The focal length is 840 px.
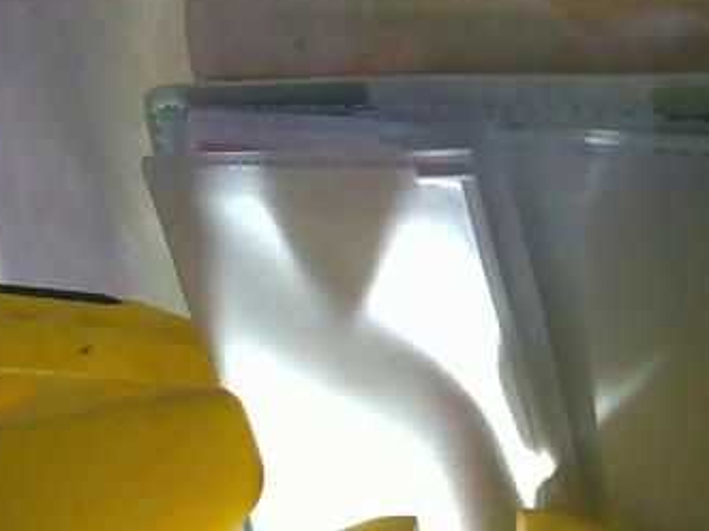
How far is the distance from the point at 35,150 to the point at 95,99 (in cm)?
6.0

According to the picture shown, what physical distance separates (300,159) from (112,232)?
108mm

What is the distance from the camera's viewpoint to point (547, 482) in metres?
0.095

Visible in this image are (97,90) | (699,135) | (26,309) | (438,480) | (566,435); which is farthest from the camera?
(97,90)

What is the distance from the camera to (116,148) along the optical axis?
185mm

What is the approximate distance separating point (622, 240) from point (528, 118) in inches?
0.62

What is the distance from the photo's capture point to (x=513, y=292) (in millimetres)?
89

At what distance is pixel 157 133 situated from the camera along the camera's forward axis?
0.497ft

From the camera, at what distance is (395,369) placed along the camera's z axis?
11.0cm

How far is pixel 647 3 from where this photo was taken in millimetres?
67

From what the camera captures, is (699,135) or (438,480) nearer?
(699,135)

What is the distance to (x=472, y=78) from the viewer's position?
0.086 m

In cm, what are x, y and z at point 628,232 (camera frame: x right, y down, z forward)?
(2.6, -0.3, 7.6)

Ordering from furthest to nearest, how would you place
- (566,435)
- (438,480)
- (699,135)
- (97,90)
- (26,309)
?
(97,90), (26,309), (438,480), (566,435), (699,135)

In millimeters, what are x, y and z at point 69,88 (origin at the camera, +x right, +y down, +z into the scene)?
(-65, -41, 198)

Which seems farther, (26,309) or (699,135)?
(26,309)

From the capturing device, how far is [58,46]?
7.71 inches

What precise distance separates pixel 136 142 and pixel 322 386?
0.077m

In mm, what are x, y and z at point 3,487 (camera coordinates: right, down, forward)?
(-33, 21, 84)

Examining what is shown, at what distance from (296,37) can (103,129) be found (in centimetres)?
8.7

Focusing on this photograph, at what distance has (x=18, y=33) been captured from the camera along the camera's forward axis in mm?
218

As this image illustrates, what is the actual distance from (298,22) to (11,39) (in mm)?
141

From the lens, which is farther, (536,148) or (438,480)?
(438,480)
